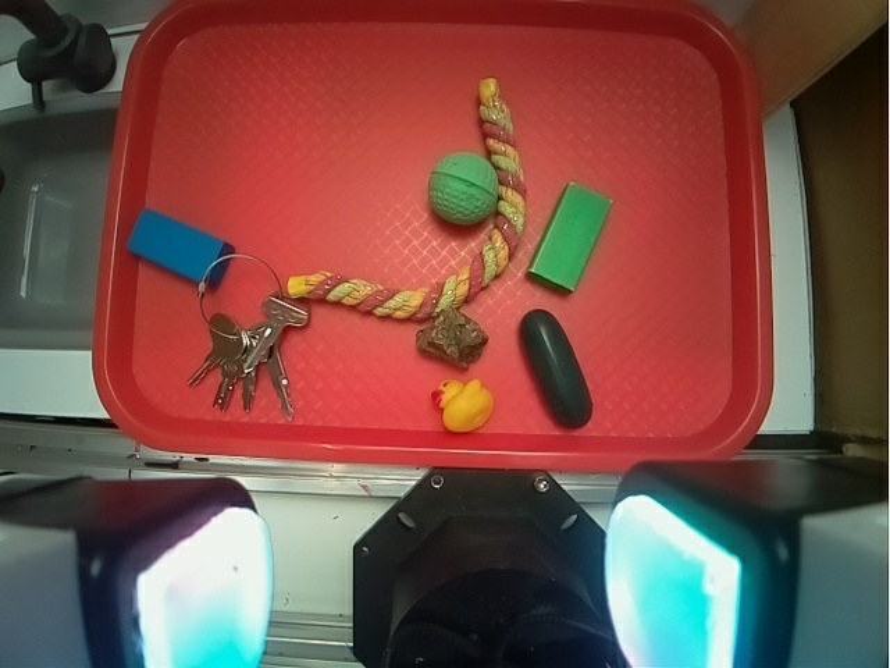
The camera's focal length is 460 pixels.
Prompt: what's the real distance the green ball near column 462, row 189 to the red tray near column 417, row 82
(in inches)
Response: 3.7 inches

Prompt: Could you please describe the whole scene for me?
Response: A red tray holds a small assortment of items, including a twisted rope, a ball, two rectangular blocks, a set of keys, a rubber duck, a rough brown lump and a dark, elongated, rounded object. Part of a sink with a dark tap is visible to the left of the tray. Parts of the gripper, with bright glowing areas on either side, can be seen at the bottom.

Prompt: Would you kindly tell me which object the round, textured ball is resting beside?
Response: The ball is right next to the twisted, multicoloured rope.

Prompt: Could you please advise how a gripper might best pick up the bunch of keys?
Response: Pinch the metal ring and lift slowly.

